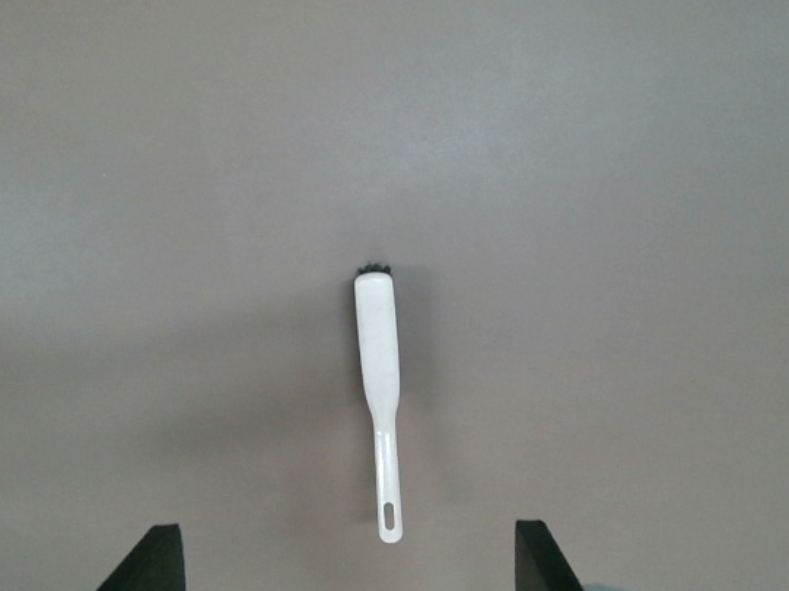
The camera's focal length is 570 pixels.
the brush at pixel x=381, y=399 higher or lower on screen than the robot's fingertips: Higher.
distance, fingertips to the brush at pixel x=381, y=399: 43.6 cm.
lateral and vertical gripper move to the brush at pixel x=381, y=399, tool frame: Right 0.9 cm, down 6.8 cm.
